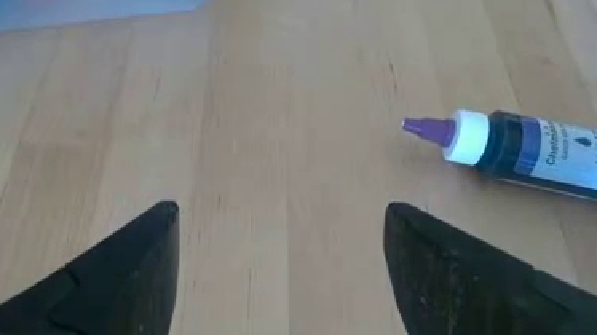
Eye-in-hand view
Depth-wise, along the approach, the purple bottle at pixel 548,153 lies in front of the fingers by 0.137 metres.
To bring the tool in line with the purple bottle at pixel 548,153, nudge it right.
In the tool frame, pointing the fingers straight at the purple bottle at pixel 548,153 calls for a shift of 0.140 metres to the right and 0.035 metres down.
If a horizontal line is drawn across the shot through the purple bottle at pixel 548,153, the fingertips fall below it.
